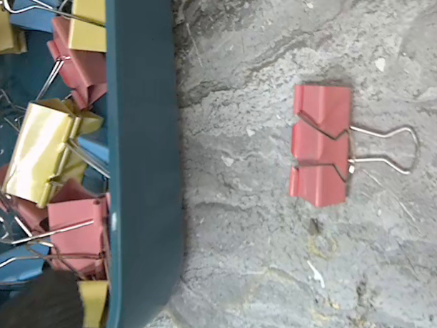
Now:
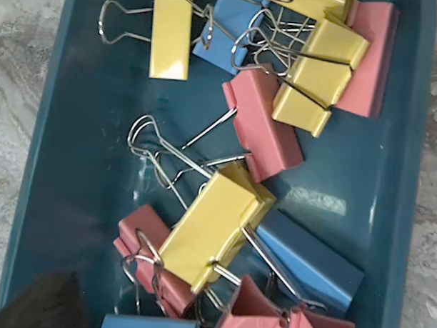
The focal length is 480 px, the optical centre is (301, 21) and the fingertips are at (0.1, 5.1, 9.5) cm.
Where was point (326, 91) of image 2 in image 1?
[98, 12]
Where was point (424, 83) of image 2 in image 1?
out of view
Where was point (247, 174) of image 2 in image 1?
[70, 104]
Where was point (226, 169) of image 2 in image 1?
[47, 103]
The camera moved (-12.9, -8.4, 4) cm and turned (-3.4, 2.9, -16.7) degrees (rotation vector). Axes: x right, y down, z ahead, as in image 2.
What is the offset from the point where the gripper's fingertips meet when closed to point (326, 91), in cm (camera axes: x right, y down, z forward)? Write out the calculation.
Match in image 1: (98, 12)
Lens distortion: small
With the camera's turn undone = (98, 12) rotated by (3.4, -2.9, 16.7) degrees = (83, -80)
Disparity in x = 83 - 326 = -243 px
Pixels from centre = 83 - 301 = -218 px
Depth = (focal length * move right - pixels from centre * move ahead) / disparity = (480 * (-12.9) - (-218) * 4) / (-243) = (-6192 - (-872)) / (-243) = -5320 / (-243) = 21.9 cm
Right of the camera ~ 1.2 cm
Down from the camera ~ 3.0 cm
Offset = (right, down, depth) - fingertips = (1.2, 3.0, 21.9) - (0.1, 5.1, 9.5) = (1.1, -2.1, 12.4) cm
Between the fingers? no
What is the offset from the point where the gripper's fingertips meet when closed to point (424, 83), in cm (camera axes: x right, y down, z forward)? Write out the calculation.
Match in image 1: out of view, so can't triangulate
Depth by eye ~ 17.0 cm
Right of the camera ~ 4.4 cm
Down from the camera ~ 2.0 cm
Offset = (right, down, depth) - fingertips = (4.4, 2.0, 17.0) - (0.1, 5.1, 9.5) = (4.3, -3.1, 7.5) cm
Between the fingers? no
